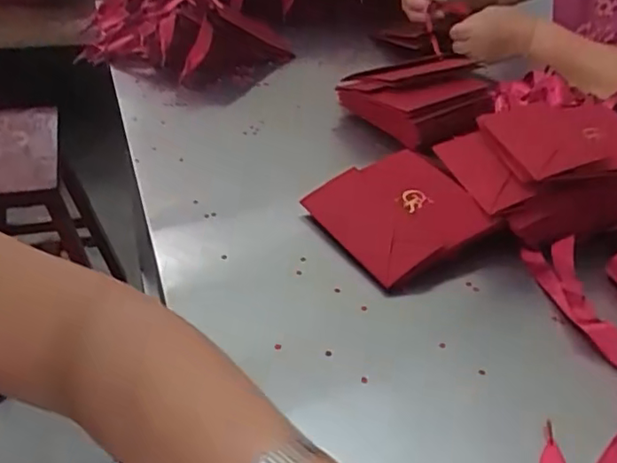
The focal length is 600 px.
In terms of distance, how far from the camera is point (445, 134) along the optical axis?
697mm

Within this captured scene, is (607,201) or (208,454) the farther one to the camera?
(607,201)

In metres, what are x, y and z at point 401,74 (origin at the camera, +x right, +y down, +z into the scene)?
(0.119, -0.201, 0.766)

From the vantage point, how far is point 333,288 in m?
0.51

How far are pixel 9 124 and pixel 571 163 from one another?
42.41 inches

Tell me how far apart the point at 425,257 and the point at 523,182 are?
0.12 m

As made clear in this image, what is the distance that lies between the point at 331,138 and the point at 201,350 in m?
0.54

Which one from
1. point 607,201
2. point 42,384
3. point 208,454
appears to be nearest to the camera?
point 208,454

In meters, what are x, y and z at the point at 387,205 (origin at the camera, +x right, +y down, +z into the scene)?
(0.076, -0.025, 0.572)

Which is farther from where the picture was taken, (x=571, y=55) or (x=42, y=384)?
(x=571, y=55)

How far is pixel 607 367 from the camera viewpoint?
1.542 feet

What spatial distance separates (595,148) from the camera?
55.3 cm

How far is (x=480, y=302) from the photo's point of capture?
1.707 feet

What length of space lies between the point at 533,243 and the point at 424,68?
316mm

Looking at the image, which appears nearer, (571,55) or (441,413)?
(441,413)

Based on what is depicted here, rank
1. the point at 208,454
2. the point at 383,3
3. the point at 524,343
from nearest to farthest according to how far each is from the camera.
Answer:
1. the point at 208,454
2. the point at 524,343
3. the point at 383,3

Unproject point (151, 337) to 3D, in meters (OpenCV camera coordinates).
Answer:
(-0.076, 0.051, 0.290)

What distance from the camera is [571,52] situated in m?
0.82

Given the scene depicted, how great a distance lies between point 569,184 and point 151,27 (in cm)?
61.2

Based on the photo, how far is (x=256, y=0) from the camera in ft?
3.40

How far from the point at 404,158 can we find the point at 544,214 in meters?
0.15

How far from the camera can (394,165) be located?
617 millimetres

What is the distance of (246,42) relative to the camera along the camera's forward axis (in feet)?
2.80
